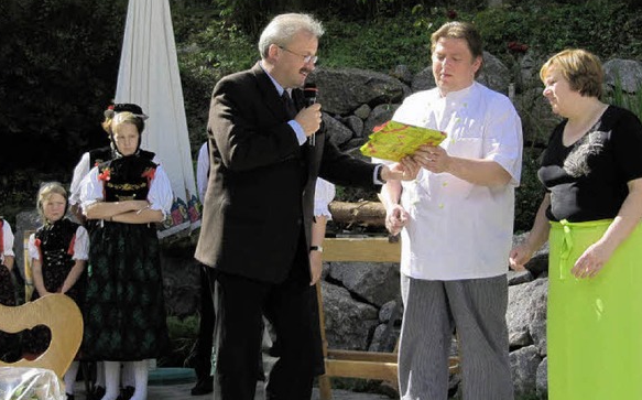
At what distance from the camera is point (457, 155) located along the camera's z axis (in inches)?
187

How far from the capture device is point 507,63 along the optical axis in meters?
10.4

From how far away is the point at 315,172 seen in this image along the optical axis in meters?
4.80

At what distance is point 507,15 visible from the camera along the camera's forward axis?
1117 centimetres

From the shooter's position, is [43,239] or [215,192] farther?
[43,239]

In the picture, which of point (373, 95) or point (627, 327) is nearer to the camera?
point (627, 327)

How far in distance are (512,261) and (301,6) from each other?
7.99 m

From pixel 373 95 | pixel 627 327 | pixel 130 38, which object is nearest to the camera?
pixel 627 327

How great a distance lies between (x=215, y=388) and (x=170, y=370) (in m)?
3.20

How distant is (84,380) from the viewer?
25.2 ft

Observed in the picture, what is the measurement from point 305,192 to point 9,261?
3.26 m

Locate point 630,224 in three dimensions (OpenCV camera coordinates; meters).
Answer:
(1.22, 0.10, 4.48)

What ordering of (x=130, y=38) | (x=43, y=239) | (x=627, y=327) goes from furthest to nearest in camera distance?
(x=130, y=38), (x=43, y=239), (x=627, y=327)

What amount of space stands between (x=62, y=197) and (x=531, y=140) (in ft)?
13.4

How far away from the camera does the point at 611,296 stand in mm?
4506

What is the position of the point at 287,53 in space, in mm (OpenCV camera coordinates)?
(-135, -599, 4650)

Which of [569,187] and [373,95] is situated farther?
[373,95]

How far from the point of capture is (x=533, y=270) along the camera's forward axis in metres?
7.16

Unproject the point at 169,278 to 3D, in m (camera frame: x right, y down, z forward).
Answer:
(-1.20, 0.62, 8.97)

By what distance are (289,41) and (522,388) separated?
9.52ft

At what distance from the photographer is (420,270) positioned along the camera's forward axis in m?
4.75

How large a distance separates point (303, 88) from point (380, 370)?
213 cm

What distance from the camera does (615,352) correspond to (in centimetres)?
450
